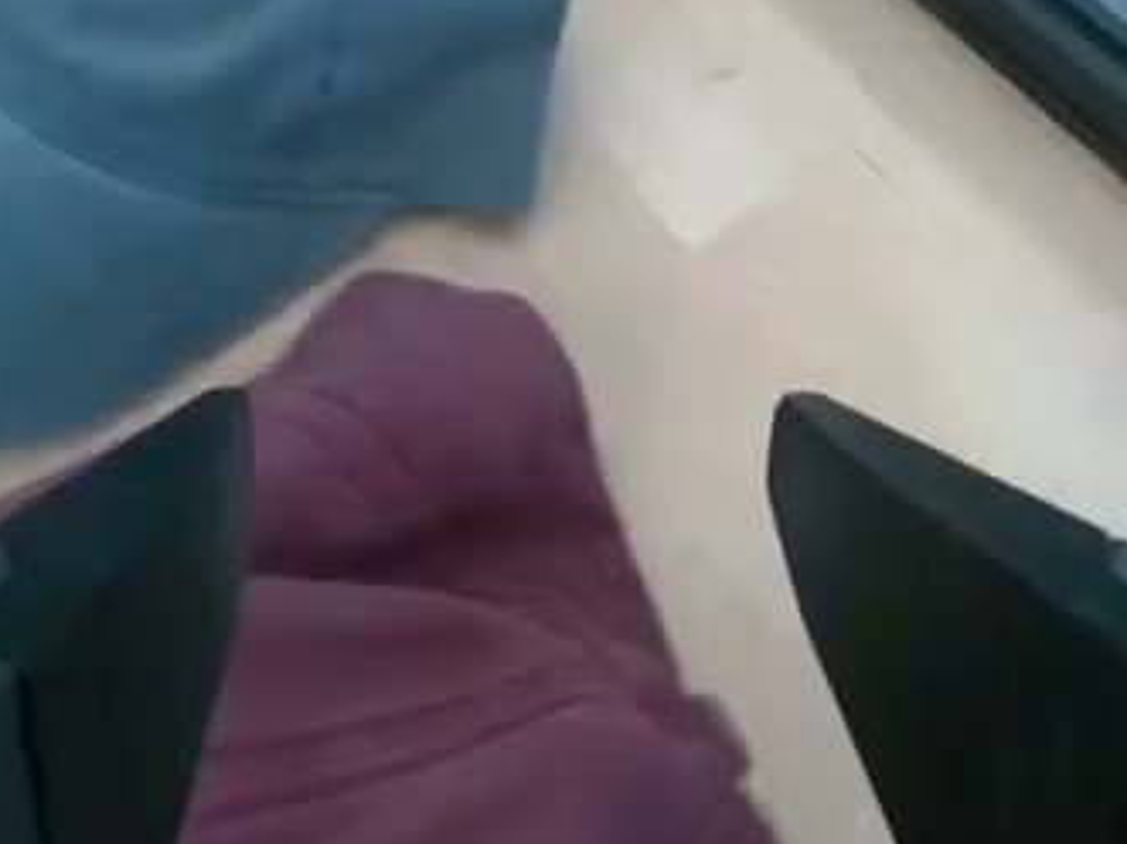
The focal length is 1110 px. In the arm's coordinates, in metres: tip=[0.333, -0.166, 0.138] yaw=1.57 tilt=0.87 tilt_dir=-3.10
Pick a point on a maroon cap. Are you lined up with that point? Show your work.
Maroon cap: pixel (420, 614)
Spot straight below the gripper: (500, 651)
Offset right in the image ≈ -0.014 m
Offset up in the image ≈ 0.005 m
Image right, in the arm's axes = (cos(yaw), sin(yaw)) = (cos(1.57), sin(1.57)) = (0.001, 1.000)
Image up, in the arm's axes = (-sin(yaw), cos(yaw)) = (-1.000, 0.001)
Move = offset right × image right + offset up × image up = -0.014 × (0.001, 1.000) + 0.005 × (-1.000, 0.001) = (-0.005, -0.014) m
Target = tip + move = (0.333, -0.166) + (-0.005, -0.014) = (0.328, -0.180) m
Length of the move = √((-0.005)² + (-0.014)²) = 0.015 m
Lined up (within 0.02 m)? 0.015 < 0.02, so yes
